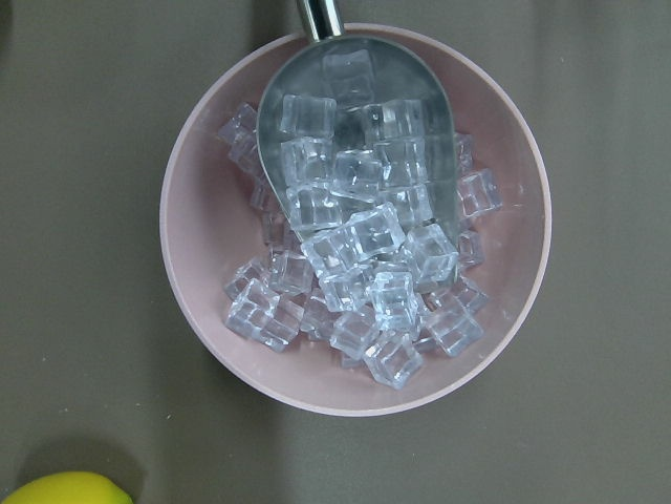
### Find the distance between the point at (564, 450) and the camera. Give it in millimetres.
353 mm

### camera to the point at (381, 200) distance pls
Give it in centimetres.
25.8 cm

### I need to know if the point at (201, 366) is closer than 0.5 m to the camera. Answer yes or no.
yes

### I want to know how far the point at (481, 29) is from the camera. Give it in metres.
0.340 m

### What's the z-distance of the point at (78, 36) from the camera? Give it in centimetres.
33.7 cm

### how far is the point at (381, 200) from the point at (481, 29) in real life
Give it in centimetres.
17.1 cm

